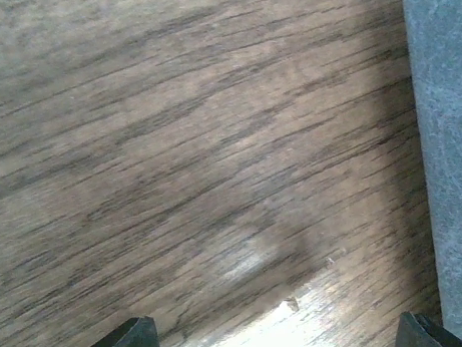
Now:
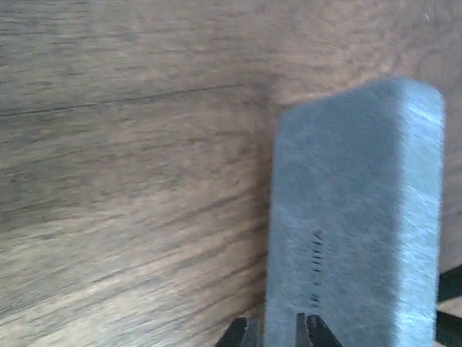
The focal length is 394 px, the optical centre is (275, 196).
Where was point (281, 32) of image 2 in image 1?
out of view
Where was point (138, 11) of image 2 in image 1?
out of view
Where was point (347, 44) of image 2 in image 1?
out of view
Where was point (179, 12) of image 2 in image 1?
out of view
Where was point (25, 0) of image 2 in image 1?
out of view
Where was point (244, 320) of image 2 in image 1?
on the gripper
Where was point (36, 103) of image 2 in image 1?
out of view
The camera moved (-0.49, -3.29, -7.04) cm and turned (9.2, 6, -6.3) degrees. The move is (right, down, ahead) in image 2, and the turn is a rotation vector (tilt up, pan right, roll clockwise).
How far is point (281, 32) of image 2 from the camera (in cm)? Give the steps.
Same point in image 1: out of view, so can't triangulate
Estimated depth: about 18.2 cm
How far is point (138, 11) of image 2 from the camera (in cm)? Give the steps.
Same point in image 1: out of view, so can't triangulate
Estimated depth: about 15.3 cm
